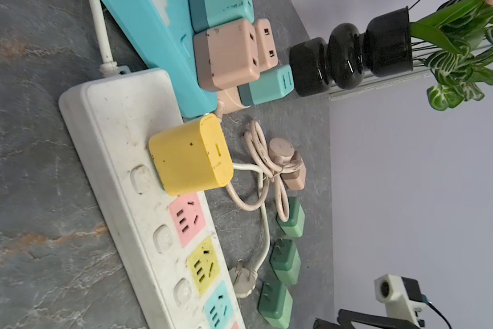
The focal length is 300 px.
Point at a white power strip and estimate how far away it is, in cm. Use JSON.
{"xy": [115, 118], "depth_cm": 18.0}
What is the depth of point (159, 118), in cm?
21.0
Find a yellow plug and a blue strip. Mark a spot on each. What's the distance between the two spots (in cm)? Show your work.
Yellow plug: pixel (189, 158), depth ≈ 18.5 cm
Blue strip: pixel (146, 5), depth ≈ 19.2 cm
Gap across the image ≈ 9.6 cm
Depth gap = 19.2 - 18.5 = 0.7 cm
Straight-line distance = sqrt(gap across the image^2 + depth gap^2) = sqrt(9.6^2 + 0.7^2) = 9.6 cm
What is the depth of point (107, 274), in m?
0.201
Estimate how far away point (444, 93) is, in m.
0.462
